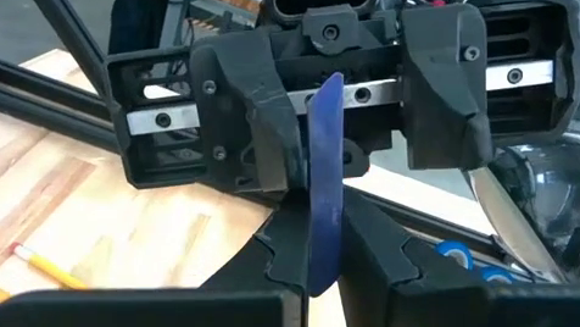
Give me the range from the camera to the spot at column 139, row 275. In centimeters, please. 33.7 cm
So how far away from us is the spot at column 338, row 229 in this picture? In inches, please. 3.6 in
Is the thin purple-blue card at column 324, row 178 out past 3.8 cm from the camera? Yes
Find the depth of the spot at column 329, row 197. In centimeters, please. 9.2 cm
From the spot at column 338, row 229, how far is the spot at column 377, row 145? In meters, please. 0.087 m
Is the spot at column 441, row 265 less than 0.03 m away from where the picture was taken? No
